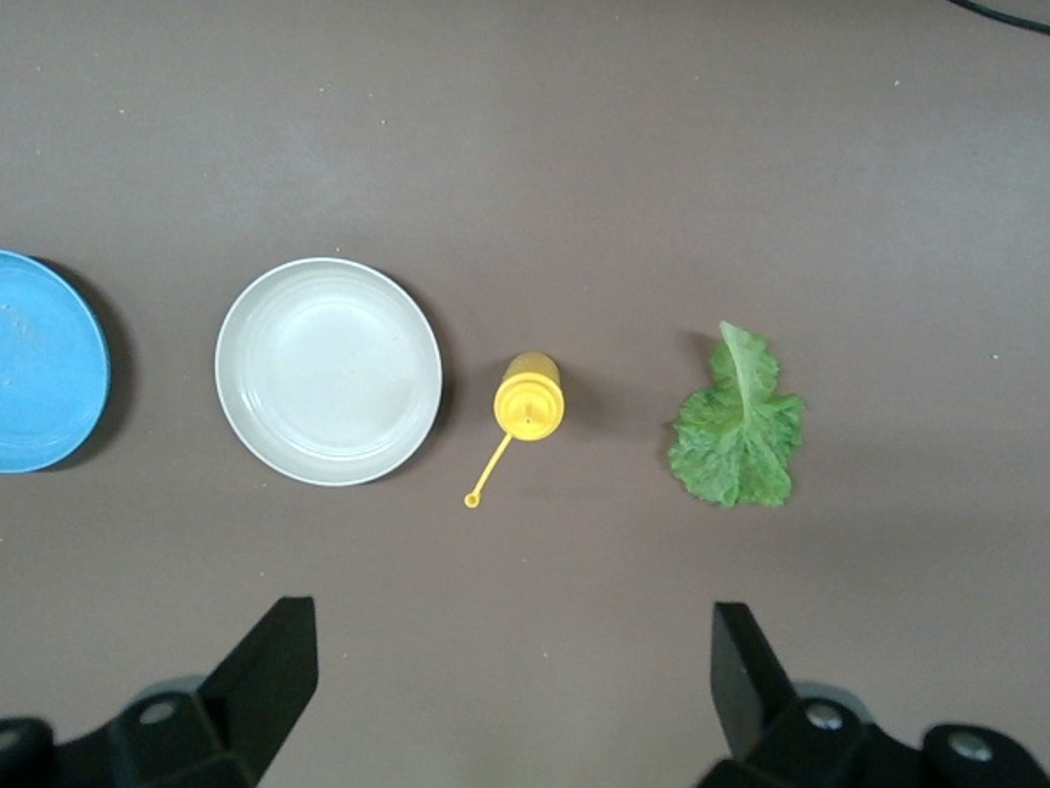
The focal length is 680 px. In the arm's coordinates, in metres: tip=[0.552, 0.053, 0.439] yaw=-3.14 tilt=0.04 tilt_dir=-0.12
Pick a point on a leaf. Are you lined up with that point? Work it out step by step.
Leaf: at (737, 428)
Spot straight below the gripper: (559, 411)
Gap right in the image ≈ 0.148 m
Gap up in the image ≈ -0.037 m
Image right, in the arm's axes = (cos(yaw), sin(yaw)) = (cos(-3.14), sin(-3.14)) = (-1.000, -0.002)
Image up, in the arm's axes = (-sin(yaw), cos(yaw)) = (0.002, -1.000)
Move = gap right × image right + gap up × image up = 0.148 × (-1.000, -0.002) + (-0.037) × (0.002, -1.000) = (-0.148, 0.037) m
New position = tip + move = (0.552, 0.053) + (-0.148, 0.037) = (0.404, 0.090) m
Distance to move = √((-0.148)² + 0.037²) = 0.153 m
Lined up (within 0.02 m)? 0.153 ≥ 0.02, so no
